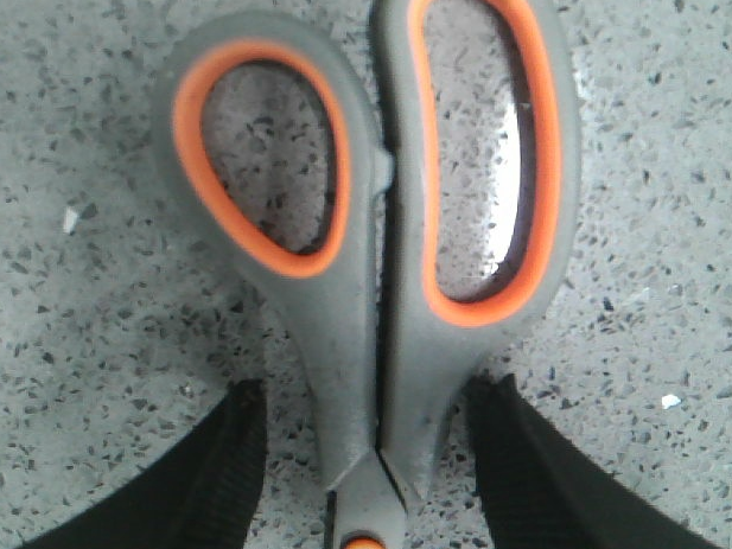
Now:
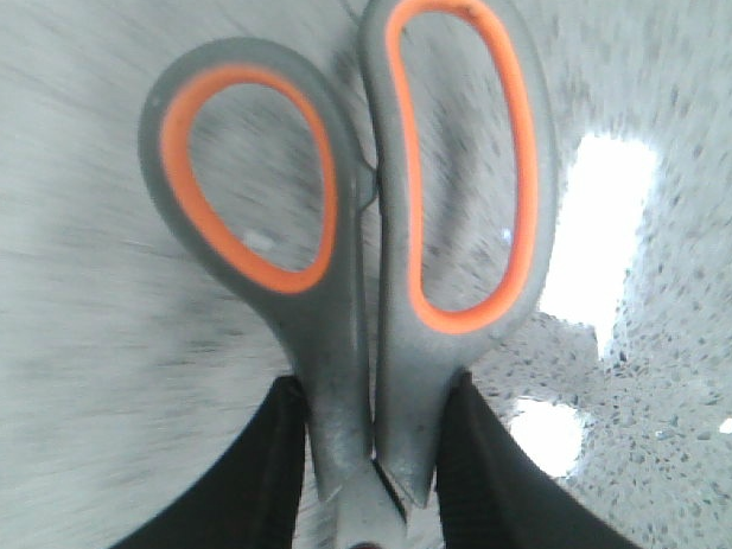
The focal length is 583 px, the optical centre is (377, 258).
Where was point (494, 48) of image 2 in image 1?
moved
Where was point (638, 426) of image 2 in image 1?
[639, 394]
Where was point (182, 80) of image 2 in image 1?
moved
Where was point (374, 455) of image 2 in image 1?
moved
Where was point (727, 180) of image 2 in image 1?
[729, 34]
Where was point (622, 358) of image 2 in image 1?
[608, 308]
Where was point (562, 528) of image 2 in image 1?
on the gripper
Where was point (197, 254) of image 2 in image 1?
moved
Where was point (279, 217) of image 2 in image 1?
[88, 175]
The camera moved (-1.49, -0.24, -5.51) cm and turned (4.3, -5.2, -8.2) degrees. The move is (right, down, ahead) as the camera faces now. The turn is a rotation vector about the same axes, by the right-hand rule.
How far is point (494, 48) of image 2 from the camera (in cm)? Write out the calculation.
Match in image 1: it moved, so can't triangulate
Depth ≈ 11.0 cm
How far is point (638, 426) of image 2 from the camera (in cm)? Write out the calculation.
Match in image 1: (639, 394)
Lens distortion: small
With the camera's turn undone = (639, 394) rotated by (-4.3, 5.2, 8.2) degrees = (685, 491)
Shift in y = 491 - 426 = 65 px
Pixels from centre = 491 - 258 = 233 px
Depth = (focal length · move down - pixels from centre · move ahead) / shift = (583 · (-0.24) - 233 · (-5.51)) / 65 = (-139.92 - (-1283.83)) / 65 = 1143.91 / 65 = 17.6 cm
